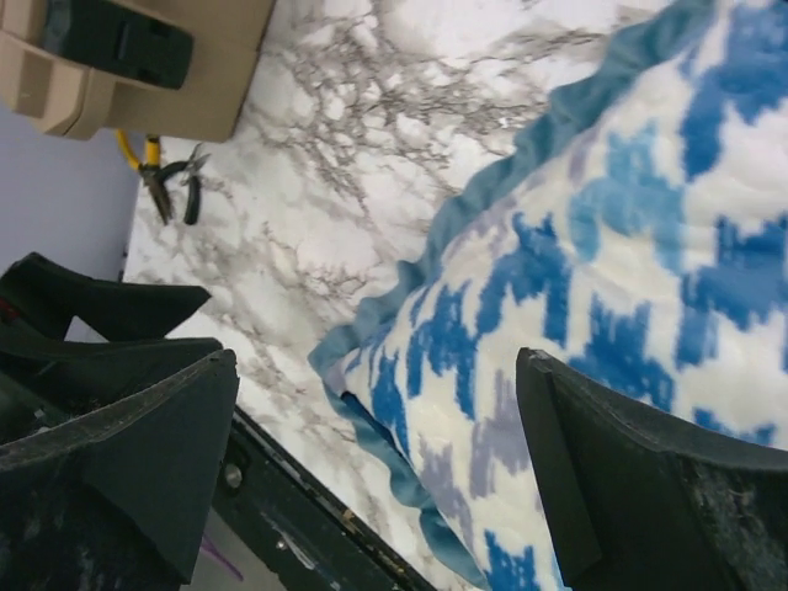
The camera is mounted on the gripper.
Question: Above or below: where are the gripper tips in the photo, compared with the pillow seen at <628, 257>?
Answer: Below

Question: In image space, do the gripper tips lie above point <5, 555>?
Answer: Yes

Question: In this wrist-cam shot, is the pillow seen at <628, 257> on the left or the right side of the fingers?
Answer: Right

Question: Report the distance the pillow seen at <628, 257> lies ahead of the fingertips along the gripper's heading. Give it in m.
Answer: Around 0.100 meters

